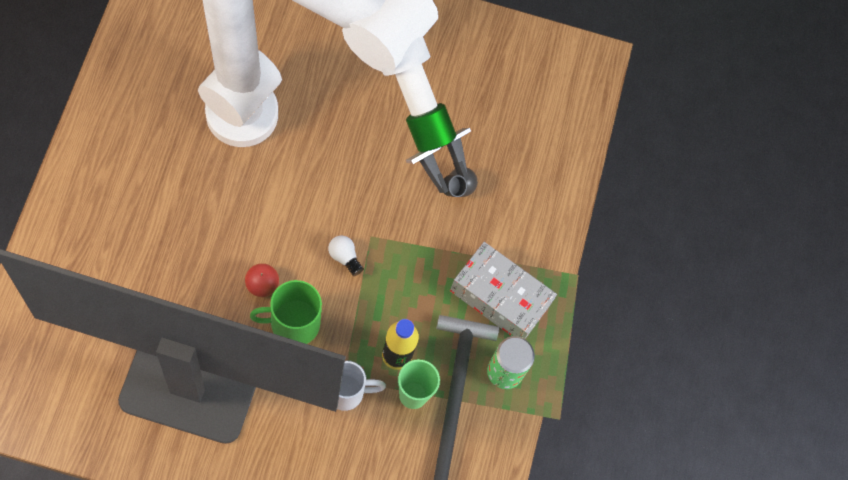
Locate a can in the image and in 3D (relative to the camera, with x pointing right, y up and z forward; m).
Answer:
(510,362), at (0.148, -0.210, 2.280)

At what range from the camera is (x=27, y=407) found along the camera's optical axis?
7.531 feet

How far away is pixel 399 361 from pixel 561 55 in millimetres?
728

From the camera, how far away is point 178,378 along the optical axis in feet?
7.185

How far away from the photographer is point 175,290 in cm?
239.3

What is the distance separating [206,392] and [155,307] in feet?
1.409

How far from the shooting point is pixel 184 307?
6.256ft

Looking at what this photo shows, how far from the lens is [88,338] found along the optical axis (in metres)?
2.348

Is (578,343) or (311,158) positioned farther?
(578,343)

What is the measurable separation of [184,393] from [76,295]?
0.357 metres

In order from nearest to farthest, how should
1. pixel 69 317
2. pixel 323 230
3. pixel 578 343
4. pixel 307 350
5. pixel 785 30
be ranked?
pixel 307 350
pixel 69 317
pixel 323 230
pixel 578 343
pixel 785 30

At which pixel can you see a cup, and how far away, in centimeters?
[417, 383], 237.2 centimeters

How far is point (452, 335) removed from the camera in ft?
7.921

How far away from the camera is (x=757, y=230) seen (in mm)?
3501

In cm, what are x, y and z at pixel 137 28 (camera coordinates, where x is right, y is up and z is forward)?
(-55.3, 40.8, 256.8)

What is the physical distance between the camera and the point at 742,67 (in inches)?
144.40

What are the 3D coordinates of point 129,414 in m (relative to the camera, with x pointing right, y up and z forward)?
(-0.511, -0.302, 2.306)

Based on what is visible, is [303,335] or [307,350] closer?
[307,350]

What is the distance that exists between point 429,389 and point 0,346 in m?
0.755
